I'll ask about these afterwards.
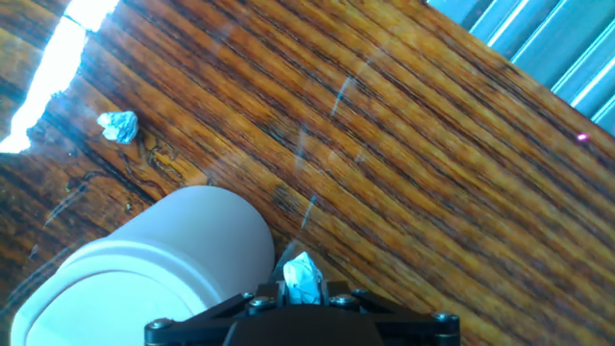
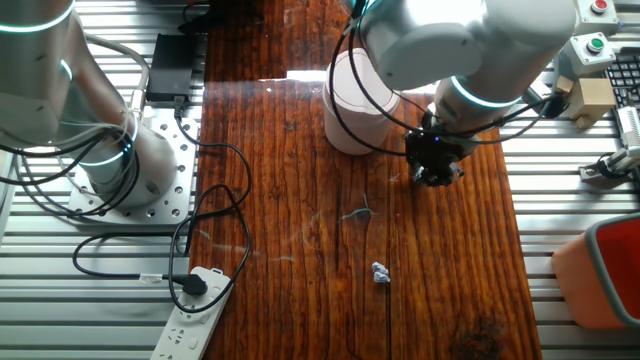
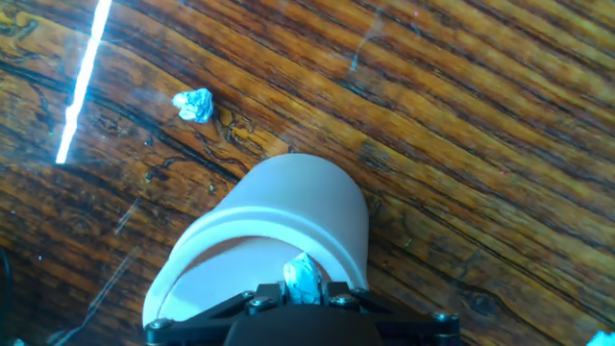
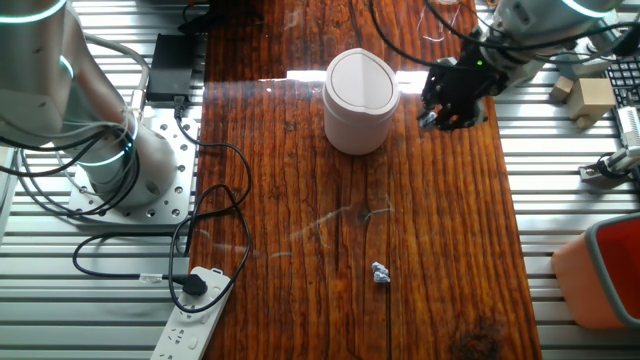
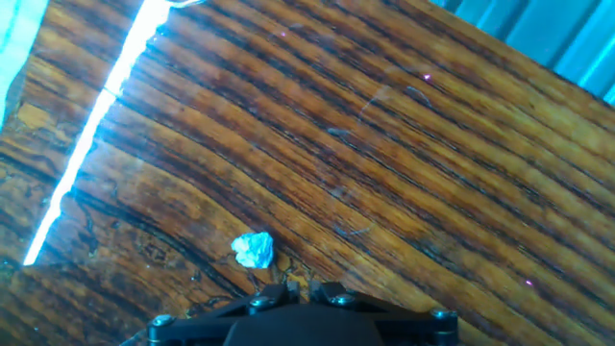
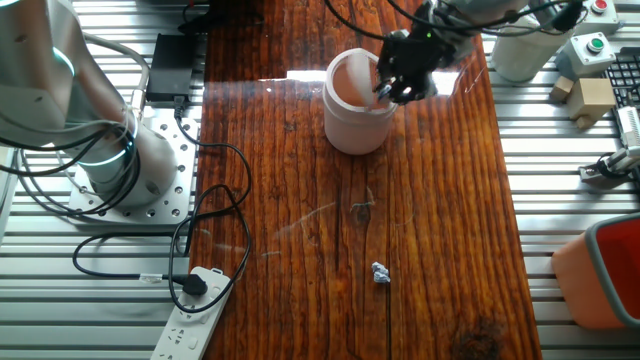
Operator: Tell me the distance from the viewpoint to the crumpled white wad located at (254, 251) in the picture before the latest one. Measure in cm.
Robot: About 34.0 cm.
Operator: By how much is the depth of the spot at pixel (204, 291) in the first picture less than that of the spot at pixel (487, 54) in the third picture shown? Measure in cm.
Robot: 6.5 cm.
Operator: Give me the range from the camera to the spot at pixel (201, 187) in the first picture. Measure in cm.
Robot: About 39.0 cm.
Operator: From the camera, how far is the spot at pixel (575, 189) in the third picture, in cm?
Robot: About 35.5 cm.
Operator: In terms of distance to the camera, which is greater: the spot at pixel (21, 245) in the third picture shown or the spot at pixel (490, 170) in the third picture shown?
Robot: The spot at pixel (21, 245) in the third picture shown.
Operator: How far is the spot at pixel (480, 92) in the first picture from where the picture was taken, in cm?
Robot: About 34.0 cm.
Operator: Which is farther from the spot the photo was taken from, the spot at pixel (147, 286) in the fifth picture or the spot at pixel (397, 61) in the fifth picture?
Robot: The spot at pixel (147, 286) in the fifth picture.
